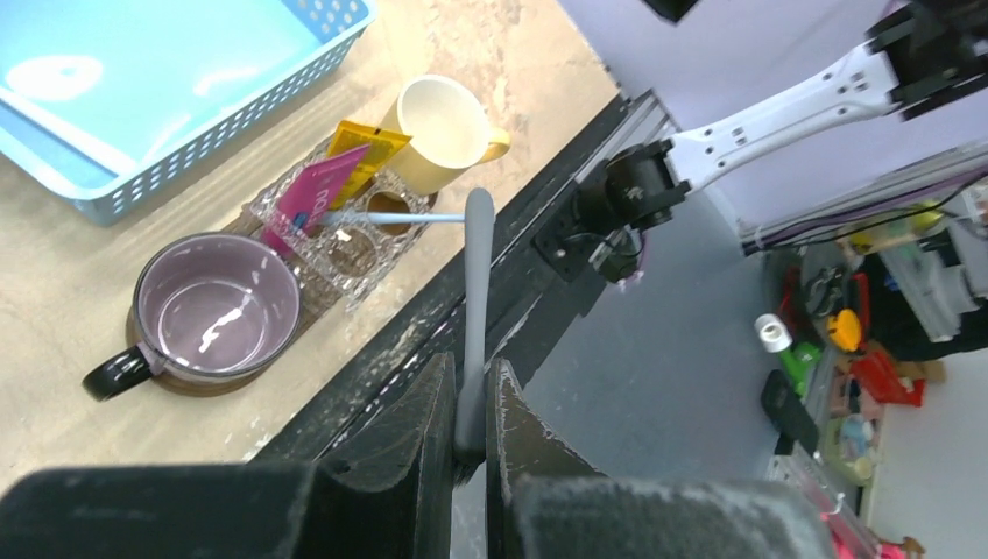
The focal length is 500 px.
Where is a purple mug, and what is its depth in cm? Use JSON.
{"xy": [217, 294], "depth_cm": 36.6}
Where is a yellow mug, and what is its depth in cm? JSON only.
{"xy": [437, 113], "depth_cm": 42.4}
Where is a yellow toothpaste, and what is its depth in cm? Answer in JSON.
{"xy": [354, 134], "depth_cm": 30.9}
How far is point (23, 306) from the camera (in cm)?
33.3
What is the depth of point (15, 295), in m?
0.332
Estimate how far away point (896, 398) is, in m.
2.438
